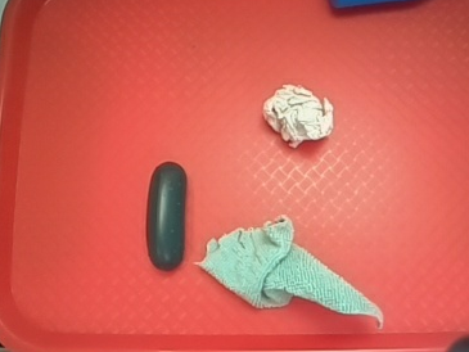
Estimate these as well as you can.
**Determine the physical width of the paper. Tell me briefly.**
Around 4.7 cm, I'd say.

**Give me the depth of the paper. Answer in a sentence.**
The paper sits about 28.6 cm away.

